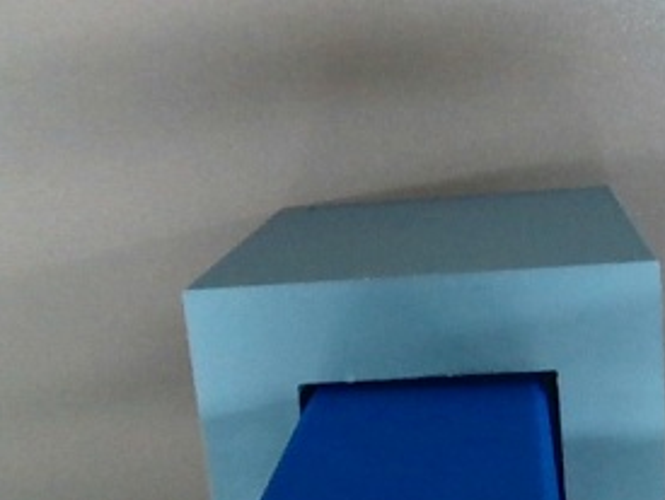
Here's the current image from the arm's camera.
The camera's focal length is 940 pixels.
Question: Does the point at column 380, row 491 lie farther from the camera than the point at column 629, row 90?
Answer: Nope.

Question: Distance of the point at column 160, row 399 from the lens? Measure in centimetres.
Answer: About 27.8 cm.

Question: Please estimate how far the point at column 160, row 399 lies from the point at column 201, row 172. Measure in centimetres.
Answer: About 6.7 cm.

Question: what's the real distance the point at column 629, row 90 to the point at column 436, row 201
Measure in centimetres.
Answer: About 5.9 cm.

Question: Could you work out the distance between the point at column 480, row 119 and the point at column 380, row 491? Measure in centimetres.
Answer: About 12.7 cm.

